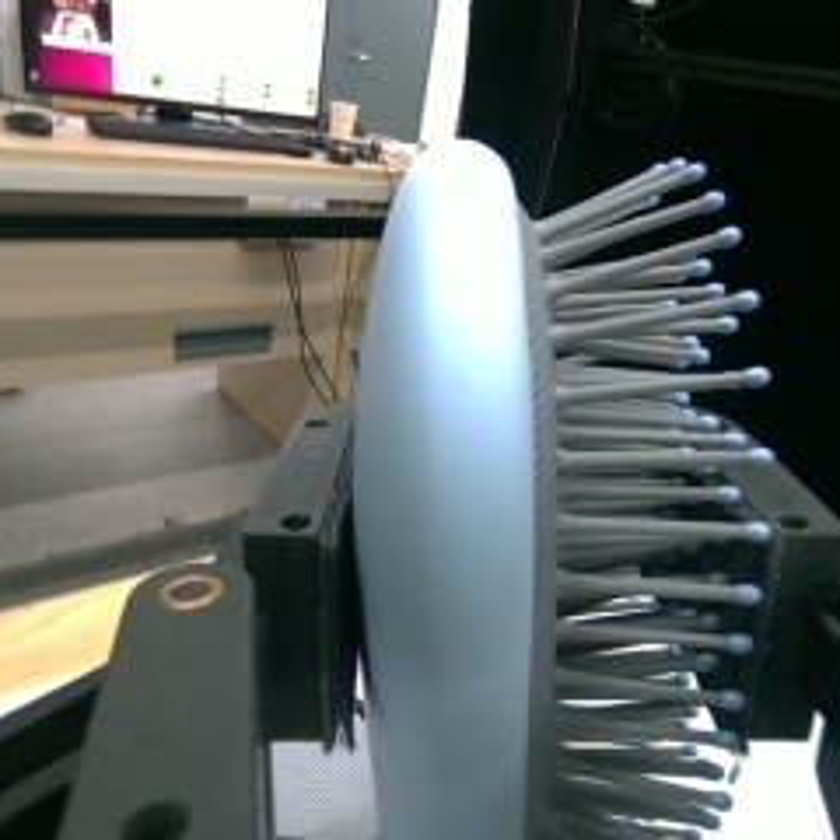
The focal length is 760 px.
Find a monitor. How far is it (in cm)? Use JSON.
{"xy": [190, 57], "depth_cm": 155.4}
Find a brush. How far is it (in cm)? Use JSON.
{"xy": [614, 743], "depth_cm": 8.4}
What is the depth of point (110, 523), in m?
1.556
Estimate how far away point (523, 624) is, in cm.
7.3
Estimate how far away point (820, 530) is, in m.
0.081
